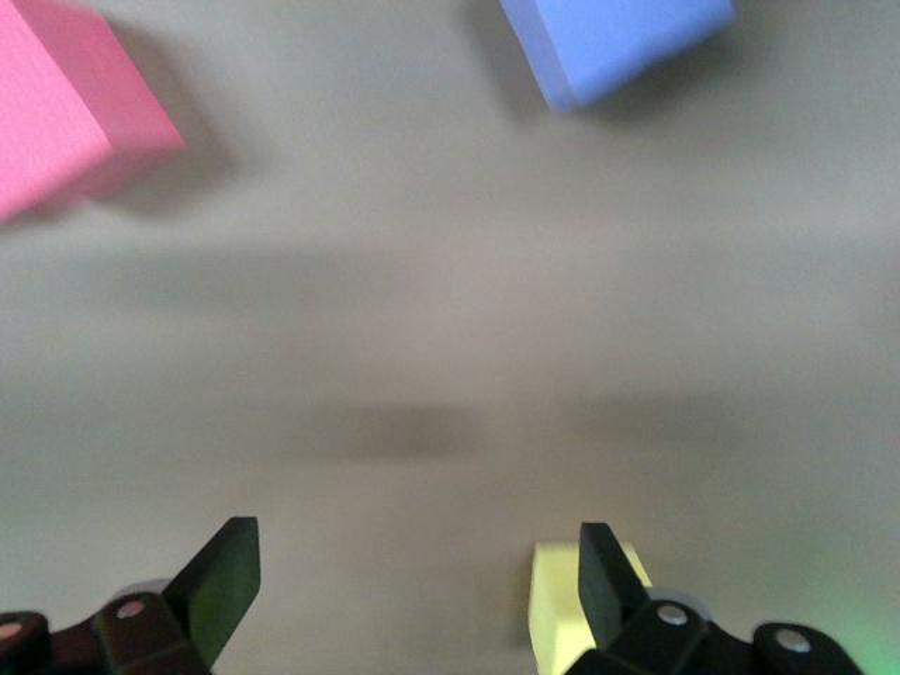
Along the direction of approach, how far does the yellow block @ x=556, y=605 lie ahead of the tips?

Looks like 11.2 cm.

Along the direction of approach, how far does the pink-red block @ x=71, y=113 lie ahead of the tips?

Looks like 4.1 cm.

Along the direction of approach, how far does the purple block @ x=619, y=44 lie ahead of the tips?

Looks like 3.5 cm.

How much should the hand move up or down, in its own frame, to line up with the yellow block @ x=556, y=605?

Move the gripper 8.5 cm down.

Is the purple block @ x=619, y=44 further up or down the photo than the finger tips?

The purple block @ x=619, y=44 is further up in the photo.

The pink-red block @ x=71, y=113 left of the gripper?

Yes

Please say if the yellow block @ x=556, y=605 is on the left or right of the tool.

Hmm, right.

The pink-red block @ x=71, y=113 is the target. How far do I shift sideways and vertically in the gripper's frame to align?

Go 12.7 cm left and 14.1 cm up.

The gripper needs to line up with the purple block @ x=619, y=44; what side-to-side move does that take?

It comes to 6.7 cm right.

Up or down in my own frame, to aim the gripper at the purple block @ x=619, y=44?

Shift up.

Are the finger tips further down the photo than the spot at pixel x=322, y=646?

No.

